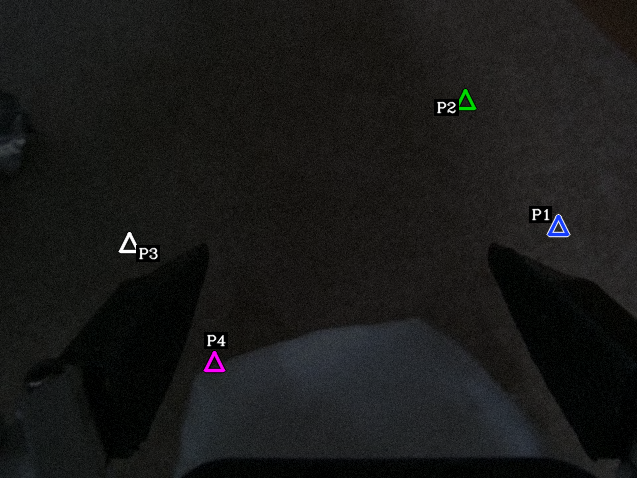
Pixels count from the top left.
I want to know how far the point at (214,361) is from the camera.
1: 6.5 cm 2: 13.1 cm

2

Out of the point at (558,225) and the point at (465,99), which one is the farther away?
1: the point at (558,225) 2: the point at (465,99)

2

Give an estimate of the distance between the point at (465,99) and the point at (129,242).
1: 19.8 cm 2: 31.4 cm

1

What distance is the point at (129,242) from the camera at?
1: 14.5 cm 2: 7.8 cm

1

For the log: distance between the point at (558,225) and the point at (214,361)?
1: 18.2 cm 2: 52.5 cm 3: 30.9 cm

1

